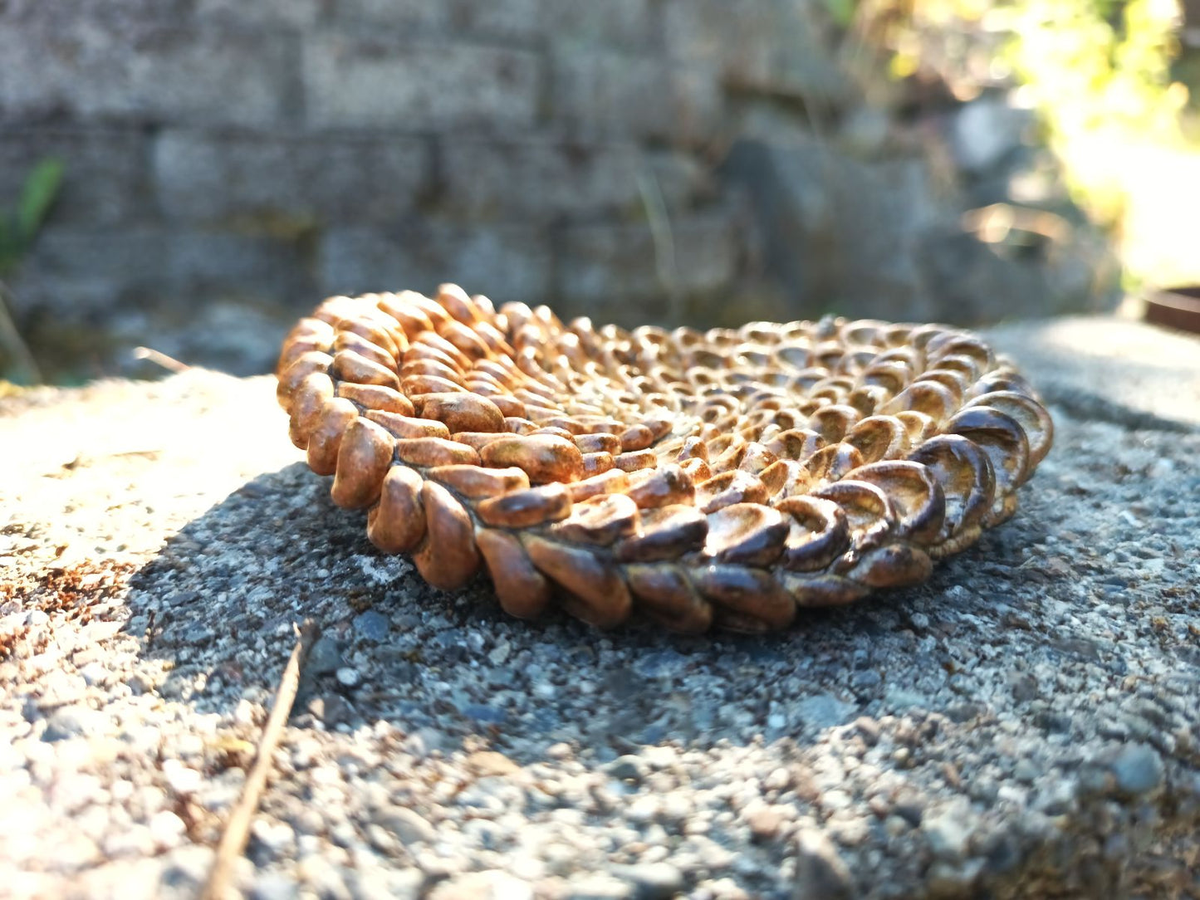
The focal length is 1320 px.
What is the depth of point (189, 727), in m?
0.189
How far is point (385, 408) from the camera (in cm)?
21.2
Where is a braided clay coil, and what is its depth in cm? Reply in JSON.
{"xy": [657, 452], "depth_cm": 22.3}
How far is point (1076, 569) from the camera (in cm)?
22.2
